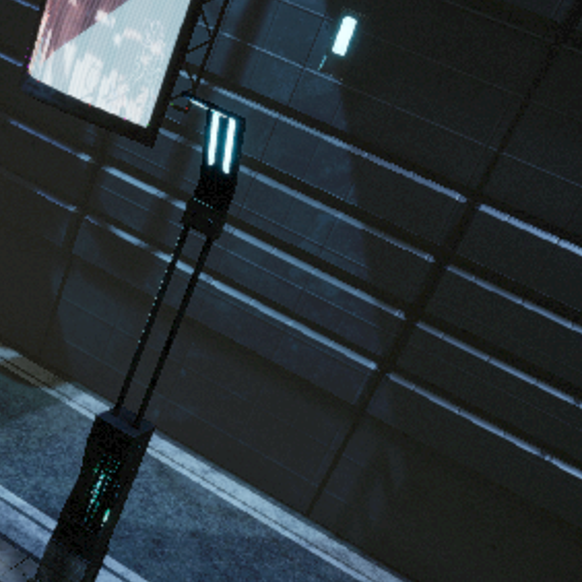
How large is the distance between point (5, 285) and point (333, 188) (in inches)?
265

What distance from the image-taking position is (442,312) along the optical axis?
10.2 metres

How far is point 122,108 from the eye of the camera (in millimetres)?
11681

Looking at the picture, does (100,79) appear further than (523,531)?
Yes

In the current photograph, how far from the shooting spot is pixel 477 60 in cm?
1005

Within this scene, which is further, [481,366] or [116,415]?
[481,366]

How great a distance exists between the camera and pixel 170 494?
10175 millimetres

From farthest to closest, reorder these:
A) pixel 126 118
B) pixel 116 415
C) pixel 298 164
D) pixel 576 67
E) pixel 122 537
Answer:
pixel 126 118
pixel 298 164
pixel 576 67
pixel 122 537
pixel 116 415

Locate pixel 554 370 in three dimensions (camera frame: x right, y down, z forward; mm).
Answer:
(3801, 1225, 9787)

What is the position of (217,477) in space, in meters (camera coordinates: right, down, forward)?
(-1.32, 3.36, 11.31)

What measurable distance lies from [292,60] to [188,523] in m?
7.28

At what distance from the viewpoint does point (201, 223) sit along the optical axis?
20.1 feet

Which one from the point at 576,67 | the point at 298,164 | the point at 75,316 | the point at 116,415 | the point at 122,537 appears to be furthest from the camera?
the point at 75,316

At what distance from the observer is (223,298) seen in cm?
1117

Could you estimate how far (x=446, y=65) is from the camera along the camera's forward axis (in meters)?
10.2

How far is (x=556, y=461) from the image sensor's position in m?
9.89

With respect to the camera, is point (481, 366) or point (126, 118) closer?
point (481, 366)

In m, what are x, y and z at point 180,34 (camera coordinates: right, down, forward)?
(-1.71, -3.79, 10.59)

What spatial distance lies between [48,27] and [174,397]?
262 inches

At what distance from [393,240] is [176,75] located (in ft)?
13.8

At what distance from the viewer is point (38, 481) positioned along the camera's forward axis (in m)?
9.02

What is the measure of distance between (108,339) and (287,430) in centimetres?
379

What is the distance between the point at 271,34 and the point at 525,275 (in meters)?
5.33
